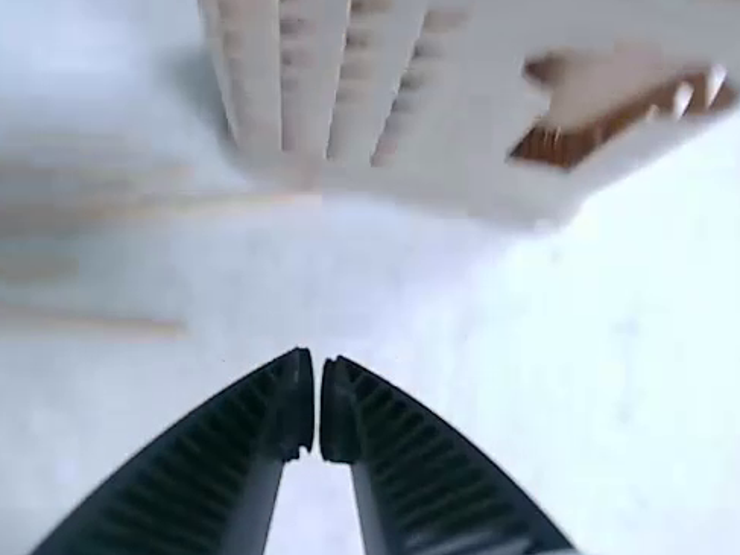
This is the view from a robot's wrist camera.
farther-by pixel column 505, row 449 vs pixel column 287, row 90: 59 millimetres
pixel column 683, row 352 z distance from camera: 265 millimetres
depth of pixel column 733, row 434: 260 millimetres
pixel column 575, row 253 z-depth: 269 millimetres
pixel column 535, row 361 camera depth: 258 millimetres
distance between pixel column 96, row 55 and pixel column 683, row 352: 253 millimetres
